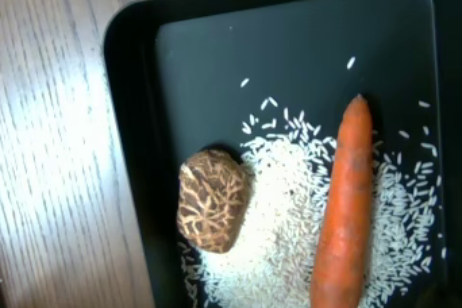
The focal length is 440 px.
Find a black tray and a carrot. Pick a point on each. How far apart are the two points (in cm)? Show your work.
Black tray: pixel (389, 11), depth ≈ 23.9 cm
Carrot: pixel (338, 262), depth ≈ 25.2 cm
Difference across the image ≈ 14.3 cm
Depth difference = 25.2 − 23.9 = 1.3 cm
Total distance = √(difference across the image² + depth difference²) = √(14.3² + 1.3²) = 14.4 cm
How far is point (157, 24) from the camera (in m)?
0.255
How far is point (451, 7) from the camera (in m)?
0.224
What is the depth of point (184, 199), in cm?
26.1
